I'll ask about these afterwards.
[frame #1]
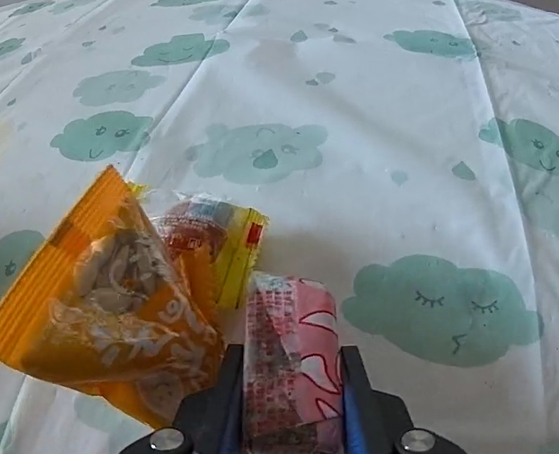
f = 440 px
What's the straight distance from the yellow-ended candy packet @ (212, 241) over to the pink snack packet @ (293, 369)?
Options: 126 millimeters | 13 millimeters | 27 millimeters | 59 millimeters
59 millimeters
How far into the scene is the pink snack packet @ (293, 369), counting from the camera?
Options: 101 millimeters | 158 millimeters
101 millimeters
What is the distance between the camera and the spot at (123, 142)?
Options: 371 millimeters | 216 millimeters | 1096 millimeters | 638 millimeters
216 millimeters
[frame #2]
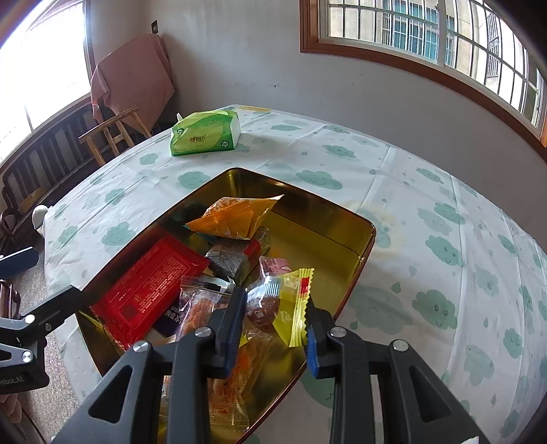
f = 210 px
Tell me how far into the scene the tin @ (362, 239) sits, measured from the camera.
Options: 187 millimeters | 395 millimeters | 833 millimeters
187 millimeters
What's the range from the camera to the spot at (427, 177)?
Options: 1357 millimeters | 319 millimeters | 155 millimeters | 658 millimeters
319 millimeters
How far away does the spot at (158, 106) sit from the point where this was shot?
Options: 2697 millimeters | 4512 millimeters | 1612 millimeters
1612 millimeters
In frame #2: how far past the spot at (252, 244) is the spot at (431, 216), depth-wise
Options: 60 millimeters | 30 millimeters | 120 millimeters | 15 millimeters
60 millimeters
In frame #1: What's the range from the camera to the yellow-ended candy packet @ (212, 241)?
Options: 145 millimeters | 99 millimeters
145 millimeters
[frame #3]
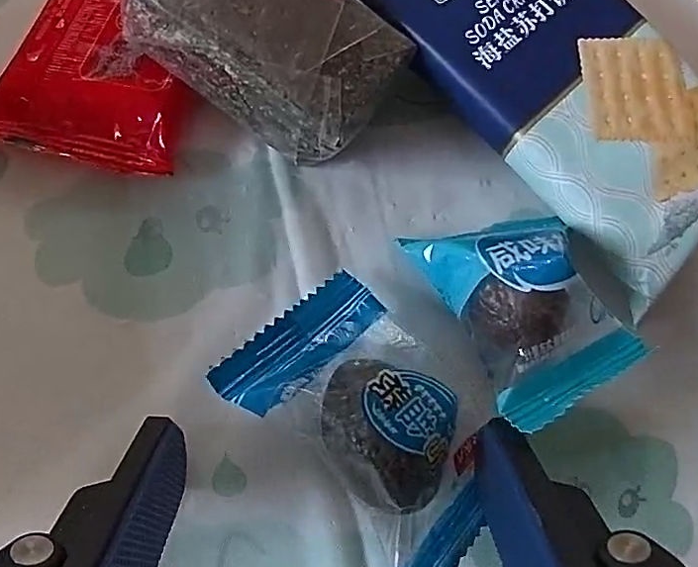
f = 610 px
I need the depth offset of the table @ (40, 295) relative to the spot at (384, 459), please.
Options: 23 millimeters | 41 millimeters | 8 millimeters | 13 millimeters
23 millimeters
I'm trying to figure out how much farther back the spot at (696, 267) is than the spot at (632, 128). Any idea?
22 millimeters
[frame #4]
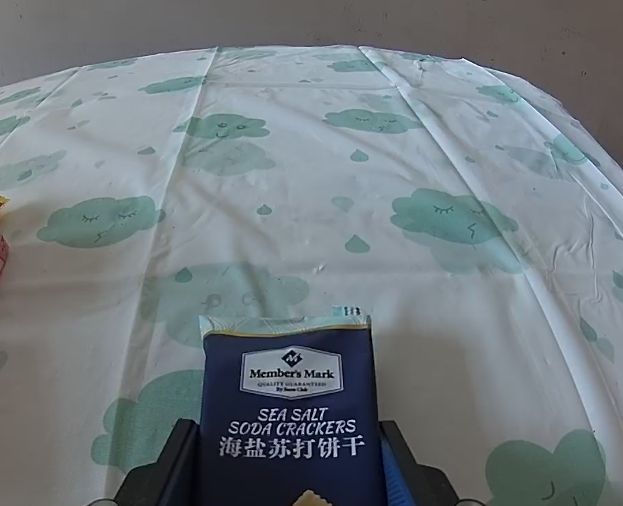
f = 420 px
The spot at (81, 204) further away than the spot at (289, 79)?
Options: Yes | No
No
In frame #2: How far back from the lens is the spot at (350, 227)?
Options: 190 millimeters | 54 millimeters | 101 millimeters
190 millimeters
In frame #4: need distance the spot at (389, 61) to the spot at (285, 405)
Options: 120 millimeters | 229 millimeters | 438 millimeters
438 millimeters
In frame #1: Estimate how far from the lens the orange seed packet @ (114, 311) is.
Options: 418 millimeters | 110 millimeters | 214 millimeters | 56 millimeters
110 millimeters
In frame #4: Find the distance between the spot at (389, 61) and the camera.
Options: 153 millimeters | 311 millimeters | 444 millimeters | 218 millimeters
444 millimeters
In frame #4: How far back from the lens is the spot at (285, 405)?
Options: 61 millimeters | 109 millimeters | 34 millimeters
109 millimeters
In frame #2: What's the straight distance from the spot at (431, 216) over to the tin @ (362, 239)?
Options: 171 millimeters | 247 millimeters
171 millimeters
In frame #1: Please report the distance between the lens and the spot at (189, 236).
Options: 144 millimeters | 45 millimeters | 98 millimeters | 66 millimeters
144 millimeters
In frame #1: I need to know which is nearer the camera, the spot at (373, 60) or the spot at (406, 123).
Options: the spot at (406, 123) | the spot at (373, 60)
the spot at (406, 123)
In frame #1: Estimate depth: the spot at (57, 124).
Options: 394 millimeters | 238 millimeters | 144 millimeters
238 millimeters
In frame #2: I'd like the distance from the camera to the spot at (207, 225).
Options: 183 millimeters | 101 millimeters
183 millimeters
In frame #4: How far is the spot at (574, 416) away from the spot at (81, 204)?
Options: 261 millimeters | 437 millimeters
261 millimeters
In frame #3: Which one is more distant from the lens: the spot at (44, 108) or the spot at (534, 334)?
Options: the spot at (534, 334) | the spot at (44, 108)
the spot at (44, 108)
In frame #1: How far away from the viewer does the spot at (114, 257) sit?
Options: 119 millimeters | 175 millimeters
119 millimeters
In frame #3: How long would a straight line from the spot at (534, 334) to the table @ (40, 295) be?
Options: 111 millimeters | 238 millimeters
111 millimeters
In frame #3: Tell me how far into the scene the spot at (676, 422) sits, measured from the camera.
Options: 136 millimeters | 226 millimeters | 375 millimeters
136 millimeters
